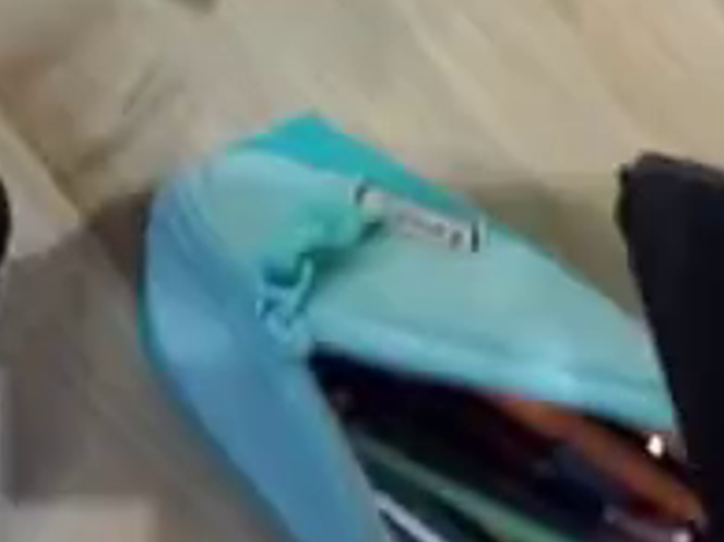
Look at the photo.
Prompt: Give the depth of the pens @ (543, 510) relative to the camera.
(A) 0.218 meters
(B) 0.347 meters
Response: (B) 0.347 meters

Prompt: Tell me the distance between the camera and the spot at (462, 421).
(A) 0.344 meters
(B) 0.545 meters
(C) 0.217 meters
Response: (A) 0.344 meters

Prompt: Which one is deeper in the image, the spot at (477, 306) or the spot at (79, 50)?
(A) the spot at (477, 306)
(B) the spot at (79, 50)
Response: (B) the spot at (79, 50)

Prompt: Measure how far the spot at (224, 220) and the pens @ (543, 510) are from each other.
(A) 0.034 meters
(B) 0.110 meters
(C) 0.019 meters
(D) 0.061 meters
Response: (B) 0.110 meters

Prompt: Judging by depth only, is the spot at (261, 499) nearer to the viewer than the spot at (224, 220)?
(A) Yes
(B) No
Response: (B) No

Prompt: How much is the distance from the spot at (280, 76) to the spot at (462, 421)?
(A) 0.444 meters
(B) 0.218 meters
(C) 0.107 meters
Response: (C) 0.107 meters

Prompt: Camera-to-spot at (280, 76) range?
(A) 0.376 meters
(B) 0.741 meters
(C) 0.191 meters
(D) 0.097 meters
Response: (A) 0.376 meters

Prompt: is the spot at (243, 57) closer than 0.6 meters to the camera
(A) No
(B) Yes
Response: (B) Yes

